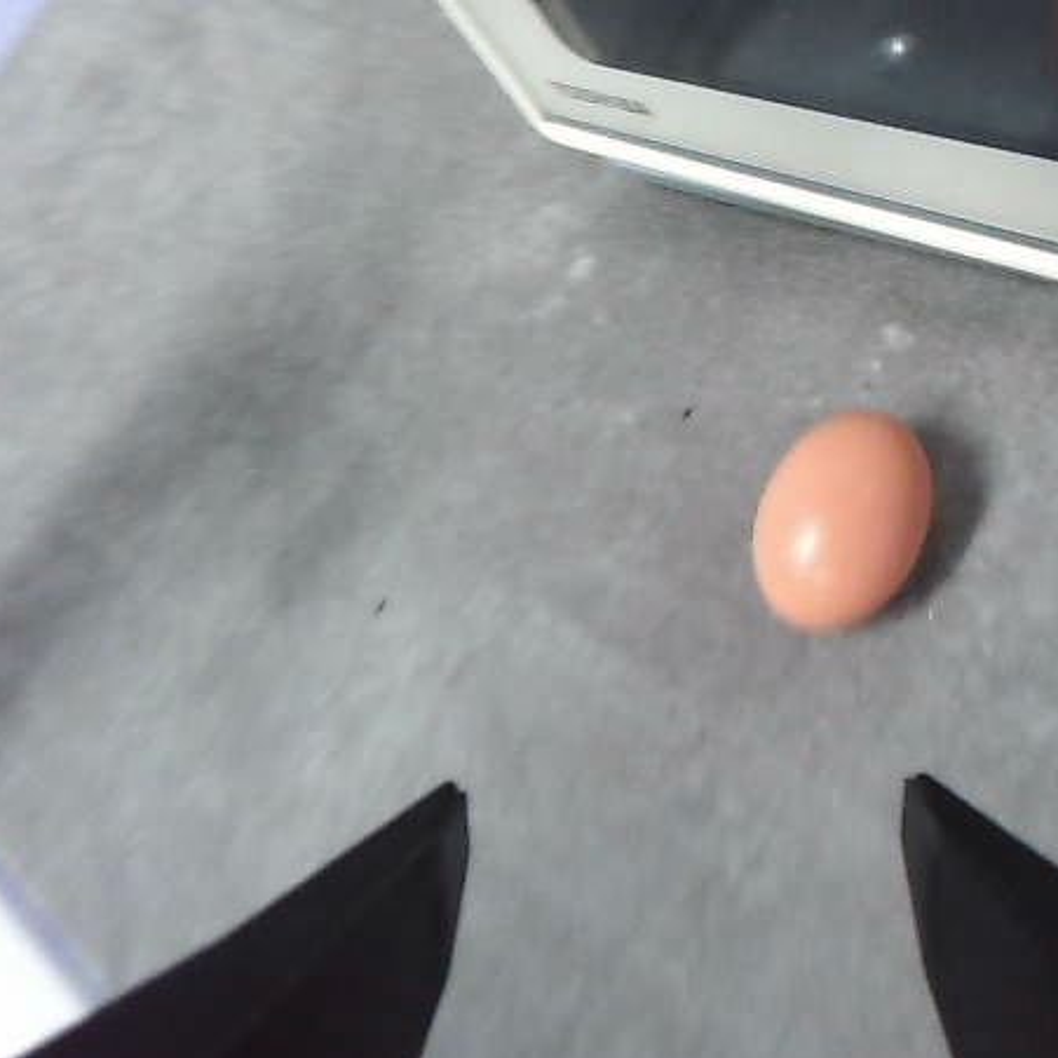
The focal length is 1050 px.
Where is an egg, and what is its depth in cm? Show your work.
Location: (848, 498)
Endpoints: (807, 627), (878, 413)
Size in the image = √((878 − 807)² + (627 − 413)²) = 225 px
Real size ≈ 5.8 cm
Depth = focal length × real size / size in the image = 1050 × 5.8 / 225 = 27.1 cm
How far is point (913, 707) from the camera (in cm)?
27.3
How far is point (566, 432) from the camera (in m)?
0.352
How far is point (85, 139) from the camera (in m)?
0.552
